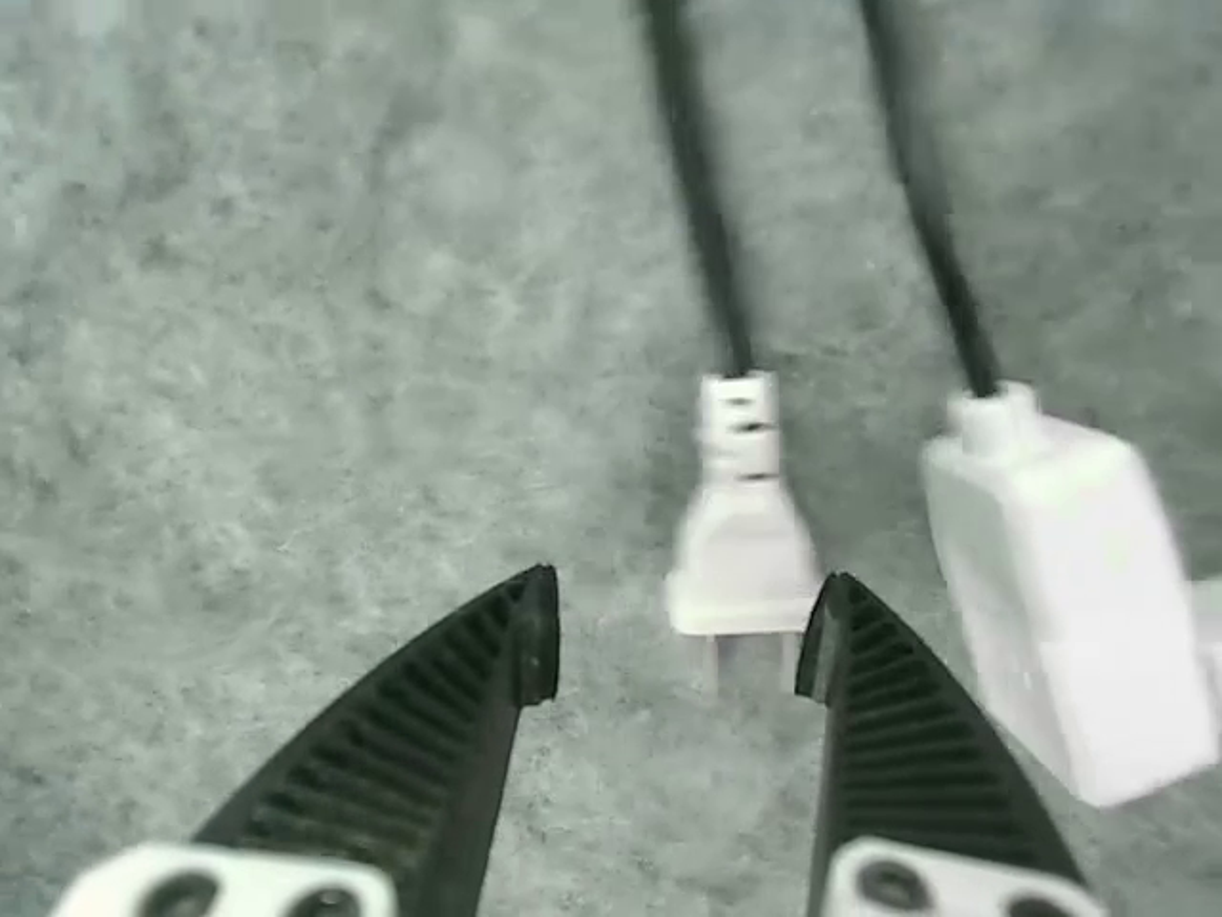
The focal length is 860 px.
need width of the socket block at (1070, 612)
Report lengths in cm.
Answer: 3.3cm
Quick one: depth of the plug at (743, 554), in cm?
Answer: 13.4cm
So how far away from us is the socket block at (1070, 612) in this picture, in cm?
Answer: 11.0cm
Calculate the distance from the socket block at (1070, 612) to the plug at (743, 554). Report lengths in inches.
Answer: 1.8in
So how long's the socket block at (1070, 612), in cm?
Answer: 5.8cm
